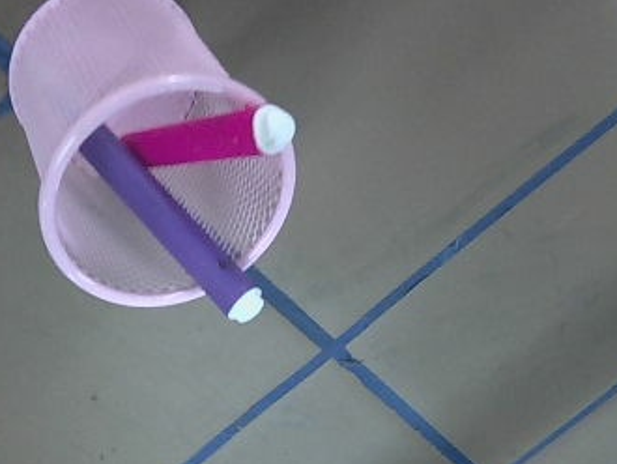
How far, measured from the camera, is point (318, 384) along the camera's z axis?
530mm

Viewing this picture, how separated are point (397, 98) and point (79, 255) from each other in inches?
7.70

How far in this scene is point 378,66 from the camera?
0.416 meters

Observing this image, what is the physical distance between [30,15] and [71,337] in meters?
0.170

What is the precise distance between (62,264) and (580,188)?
33.7 cm

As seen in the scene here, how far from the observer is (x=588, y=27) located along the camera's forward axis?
0.454 meters

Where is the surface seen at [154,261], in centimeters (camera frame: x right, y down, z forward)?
(-5.9, 1.1, 32.9)

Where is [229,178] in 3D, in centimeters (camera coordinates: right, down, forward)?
(-3.2, -2.1, 34.4)

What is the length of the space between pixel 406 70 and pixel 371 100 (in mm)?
21

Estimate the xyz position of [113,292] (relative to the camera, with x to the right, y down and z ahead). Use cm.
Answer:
(-7.0, 2.2, 30.4)

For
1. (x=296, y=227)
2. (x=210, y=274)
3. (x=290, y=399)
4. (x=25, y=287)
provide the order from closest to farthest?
(x=210, y=274) < (x=25, y=287) < (x=296, y=227) < (x=290, y=399)

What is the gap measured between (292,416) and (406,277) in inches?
4.51

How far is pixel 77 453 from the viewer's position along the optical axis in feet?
1.583

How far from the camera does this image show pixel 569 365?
2.043 feet

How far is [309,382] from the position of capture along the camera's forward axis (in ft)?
1.725

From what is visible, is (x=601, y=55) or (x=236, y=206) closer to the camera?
(x=236, y=206)

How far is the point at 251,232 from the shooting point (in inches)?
12.75

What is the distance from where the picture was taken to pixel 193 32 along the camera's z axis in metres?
0.336

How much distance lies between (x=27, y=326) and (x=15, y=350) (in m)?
0.016

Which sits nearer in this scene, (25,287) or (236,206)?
(236,206)

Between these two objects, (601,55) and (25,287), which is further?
(601,55)

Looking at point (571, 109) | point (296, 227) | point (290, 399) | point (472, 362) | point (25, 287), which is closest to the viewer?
point (25, 287)

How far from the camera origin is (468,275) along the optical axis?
528mm
